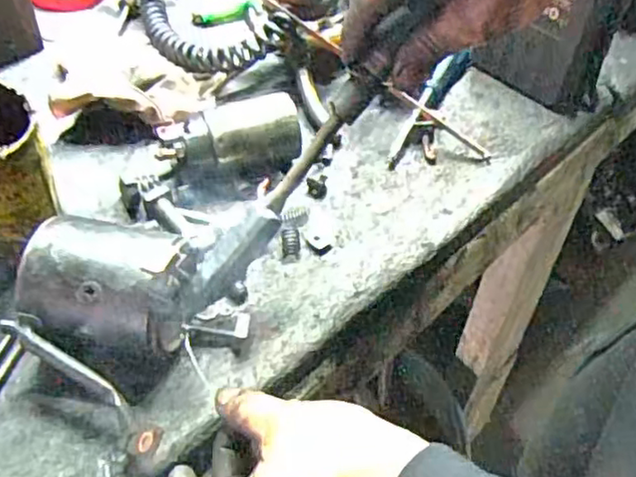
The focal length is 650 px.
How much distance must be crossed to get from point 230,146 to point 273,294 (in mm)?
121

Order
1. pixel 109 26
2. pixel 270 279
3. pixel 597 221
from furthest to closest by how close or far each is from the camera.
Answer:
pixel 597 221
pixel 109 26
pixel 270 279

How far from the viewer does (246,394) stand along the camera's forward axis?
36.8cm

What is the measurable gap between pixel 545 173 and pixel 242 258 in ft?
1.02

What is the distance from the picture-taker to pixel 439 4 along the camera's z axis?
0.36 m

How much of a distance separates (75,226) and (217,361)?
12.3cm

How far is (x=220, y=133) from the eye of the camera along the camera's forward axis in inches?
19.61

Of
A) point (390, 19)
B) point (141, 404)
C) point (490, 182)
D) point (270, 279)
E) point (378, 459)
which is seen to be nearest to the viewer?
point (378, 459)

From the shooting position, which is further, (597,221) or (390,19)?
(597,221)

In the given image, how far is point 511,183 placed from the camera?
54.8cm

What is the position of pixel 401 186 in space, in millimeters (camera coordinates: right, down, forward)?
(70, -43, 542)

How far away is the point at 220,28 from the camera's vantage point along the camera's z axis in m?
0.66

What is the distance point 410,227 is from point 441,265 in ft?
0.13

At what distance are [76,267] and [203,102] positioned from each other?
0.764 ft

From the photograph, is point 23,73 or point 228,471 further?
point 23,73

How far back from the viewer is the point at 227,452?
1.228 feet

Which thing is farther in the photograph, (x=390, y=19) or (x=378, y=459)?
(x=390, y=19)

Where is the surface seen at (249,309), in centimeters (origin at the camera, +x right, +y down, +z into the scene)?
(-4.8, 5.0, 45.7)

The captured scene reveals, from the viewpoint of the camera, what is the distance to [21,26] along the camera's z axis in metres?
0.57

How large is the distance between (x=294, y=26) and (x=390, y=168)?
14.6cm

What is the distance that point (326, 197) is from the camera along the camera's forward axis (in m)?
0.53

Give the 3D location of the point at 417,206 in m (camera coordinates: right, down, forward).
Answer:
(0.081, -0.026, 0.529)

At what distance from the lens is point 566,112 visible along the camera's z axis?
0.61m
